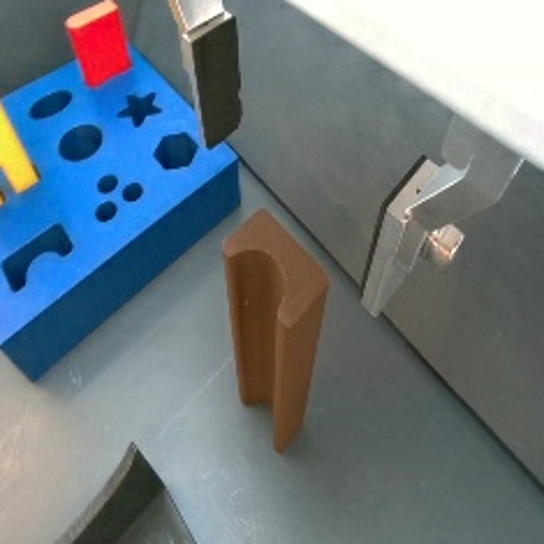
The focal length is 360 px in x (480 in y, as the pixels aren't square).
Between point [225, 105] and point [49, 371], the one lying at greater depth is point [49, 371].
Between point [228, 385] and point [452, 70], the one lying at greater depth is point [228, 385].
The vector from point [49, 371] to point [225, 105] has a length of 10.2 inches.
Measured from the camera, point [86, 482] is 10.5 inches away.
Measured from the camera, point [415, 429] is 11.3 inches away.
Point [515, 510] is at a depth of 10.3 inches.
